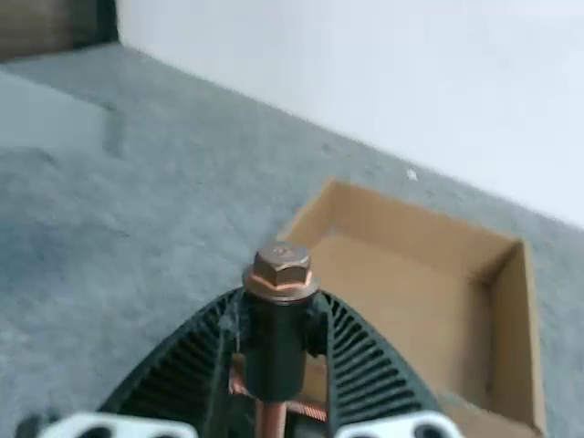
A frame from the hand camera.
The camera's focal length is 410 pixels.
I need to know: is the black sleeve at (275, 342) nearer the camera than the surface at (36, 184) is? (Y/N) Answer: Y.
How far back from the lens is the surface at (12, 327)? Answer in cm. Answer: The camera is 23.6 cm from the surface at (12, 327).
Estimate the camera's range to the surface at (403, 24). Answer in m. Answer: Roughly 0.425 m.
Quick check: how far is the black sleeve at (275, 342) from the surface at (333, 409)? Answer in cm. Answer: About 3.6 cm.
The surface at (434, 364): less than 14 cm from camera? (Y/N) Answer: N.
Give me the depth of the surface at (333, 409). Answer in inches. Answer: The camera is 3.2 in from the surface at (333, 409).
